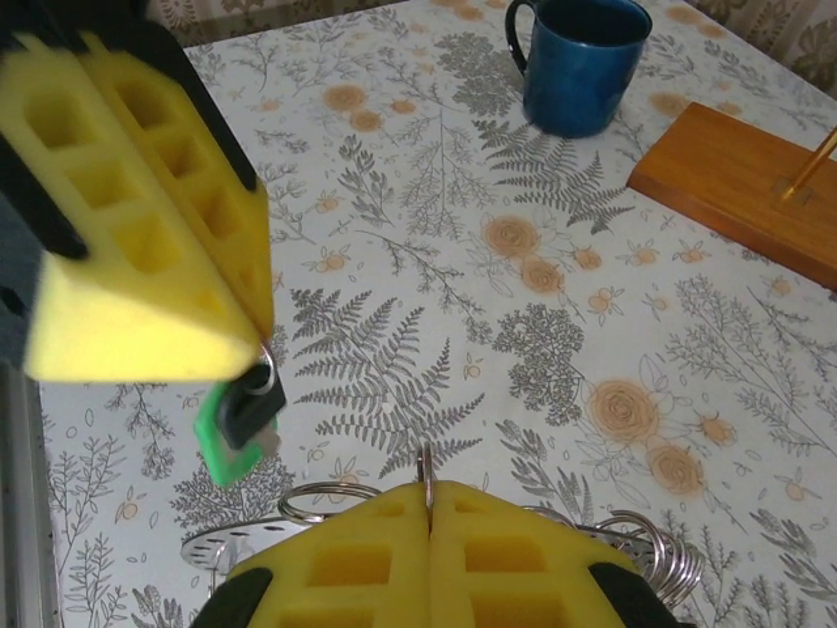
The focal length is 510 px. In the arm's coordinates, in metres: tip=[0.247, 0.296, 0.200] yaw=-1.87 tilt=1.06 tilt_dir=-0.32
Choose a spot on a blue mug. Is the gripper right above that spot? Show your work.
Blue mug: at (585, 94)
Going straight down, the gripper lands at: (410, 612)
Error right in the image ≈ 0.137 m
Error up in the image ≈ 0.349 m
Image right, in the arm's axes = (cos(yaw), sin(yaw)) = (cos(-1.87), sin(-1.87)) = (-0.295, -0.956)
Image up, in the arm's axes = (-sin(yaw), cos(yaw)) = (0.956, -0.295)
Move = error right × image right + error up × image up = 0.137 × (-0.295, -0.956) + 0.349 × (0.956, -0.295) = (0.293, -0.234) m
Target = tip + move = (0.247, 0.296) + (0.293, -0.234) = (0.540, 0.062) m
Distance to move = √(0.293² + (-0.234)²) = 0.375 m
Lined up (within 0.02 m)? 0.375 ≥ 0.02, so no
